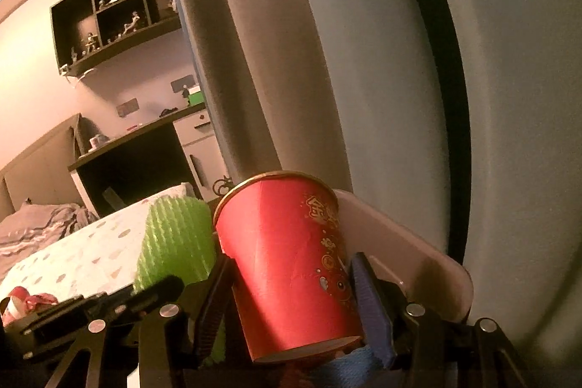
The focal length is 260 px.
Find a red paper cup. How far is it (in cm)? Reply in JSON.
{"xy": [277, 224], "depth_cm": 11.1}
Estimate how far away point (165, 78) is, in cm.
158.6
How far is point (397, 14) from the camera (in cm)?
13.3
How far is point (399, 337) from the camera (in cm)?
6.5
